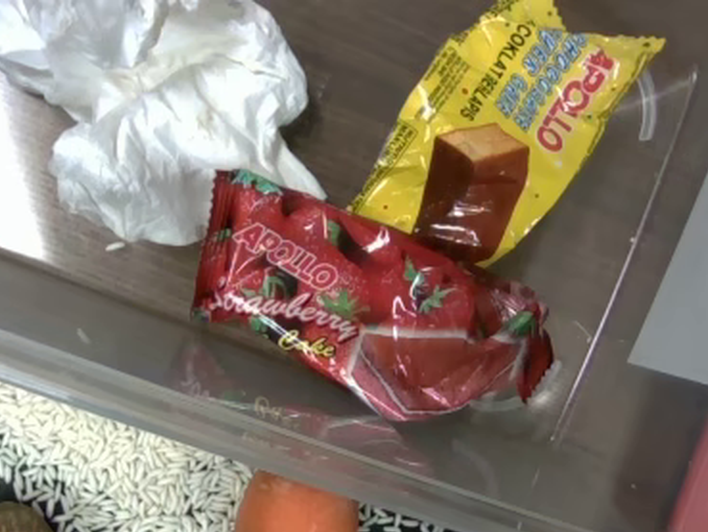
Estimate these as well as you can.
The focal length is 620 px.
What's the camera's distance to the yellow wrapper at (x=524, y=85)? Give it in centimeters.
18.6
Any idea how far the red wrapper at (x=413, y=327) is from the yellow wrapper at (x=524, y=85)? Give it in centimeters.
8.0
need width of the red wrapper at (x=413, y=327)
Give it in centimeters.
4.9
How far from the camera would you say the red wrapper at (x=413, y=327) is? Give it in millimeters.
186
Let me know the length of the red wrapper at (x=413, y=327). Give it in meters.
0.106
